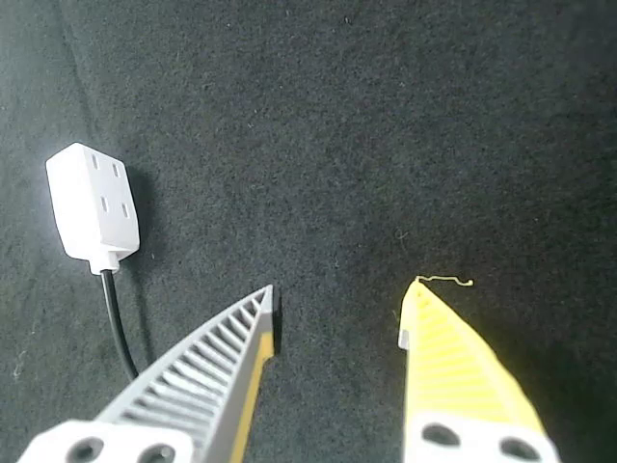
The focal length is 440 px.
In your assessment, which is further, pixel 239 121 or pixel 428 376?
pixel 239 121

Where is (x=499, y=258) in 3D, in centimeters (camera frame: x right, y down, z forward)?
(6.5, 1.1, 14.3)

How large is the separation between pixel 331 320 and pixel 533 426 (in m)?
0.090

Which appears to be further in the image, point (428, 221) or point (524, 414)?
point (428, 221)

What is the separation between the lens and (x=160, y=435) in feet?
0.243

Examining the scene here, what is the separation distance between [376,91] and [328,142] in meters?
0.027

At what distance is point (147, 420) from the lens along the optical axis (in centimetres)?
8.1

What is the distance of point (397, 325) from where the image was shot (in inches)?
5.94

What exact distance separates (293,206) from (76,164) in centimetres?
9.8

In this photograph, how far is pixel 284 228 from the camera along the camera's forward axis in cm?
17.7

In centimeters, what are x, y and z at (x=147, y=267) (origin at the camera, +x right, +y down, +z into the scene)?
(-6.9, 1.9, 20.1)

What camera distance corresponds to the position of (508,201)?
14.6 cm

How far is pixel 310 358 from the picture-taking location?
161 mm

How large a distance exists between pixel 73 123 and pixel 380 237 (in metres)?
0.187

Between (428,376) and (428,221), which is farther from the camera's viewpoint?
(428,221)

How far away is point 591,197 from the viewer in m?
0.137

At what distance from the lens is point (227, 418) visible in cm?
8.6

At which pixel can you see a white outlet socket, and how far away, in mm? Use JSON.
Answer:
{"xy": [93, 204], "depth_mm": 189}
